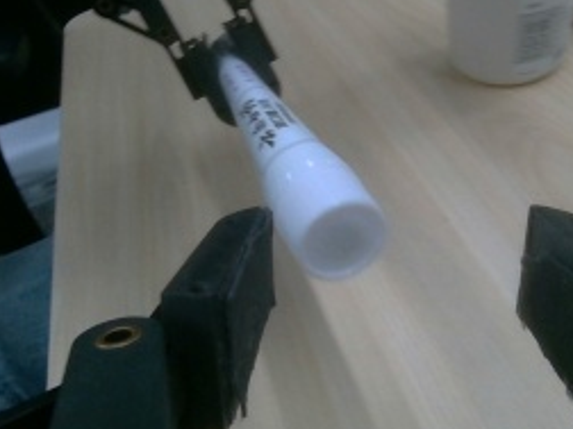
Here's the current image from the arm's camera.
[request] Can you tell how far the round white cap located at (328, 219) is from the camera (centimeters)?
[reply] 12.5
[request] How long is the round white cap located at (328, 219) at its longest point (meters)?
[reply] 0.039
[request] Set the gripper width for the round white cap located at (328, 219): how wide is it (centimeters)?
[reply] 2.5
